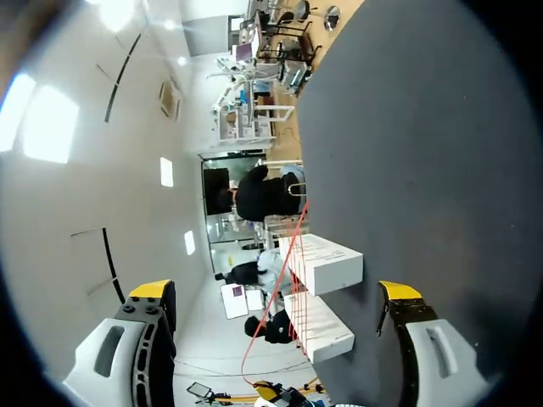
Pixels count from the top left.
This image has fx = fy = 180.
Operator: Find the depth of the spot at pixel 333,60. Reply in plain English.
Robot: Roughly 1.0ft.
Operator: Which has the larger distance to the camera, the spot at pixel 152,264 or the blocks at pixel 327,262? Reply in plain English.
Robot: the spot at pixel 152,264
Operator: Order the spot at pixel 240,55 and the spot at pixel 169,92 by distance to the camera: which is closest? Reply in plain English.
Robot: The spot at pixel 240,55 is in front.
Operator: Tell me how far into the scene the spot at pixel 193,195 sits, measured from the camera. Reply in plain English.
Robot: About 17.0ft.
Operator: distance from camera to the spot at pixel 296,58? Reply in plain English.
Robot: 5.8ft or so.
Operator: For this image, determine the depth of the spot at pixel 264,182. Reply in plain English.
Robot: About 5.7ft.
